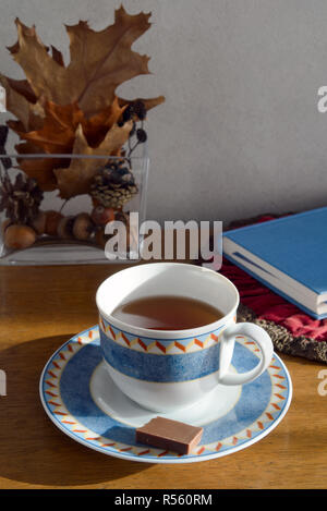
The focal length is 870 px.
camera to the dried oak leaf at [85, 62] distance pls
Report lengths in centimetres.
71.0 cm.

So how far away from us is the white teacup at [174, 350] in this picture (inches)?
20.2 in.

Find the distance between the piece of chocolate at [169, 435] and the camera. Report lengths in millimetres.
503 mm.

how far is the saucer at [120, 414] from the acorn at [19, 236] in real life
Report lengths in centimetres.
25.0 cm.

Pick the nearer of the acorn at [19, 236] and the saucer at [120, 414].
The saucer.

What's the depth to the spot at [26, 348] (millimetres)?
626 mm.

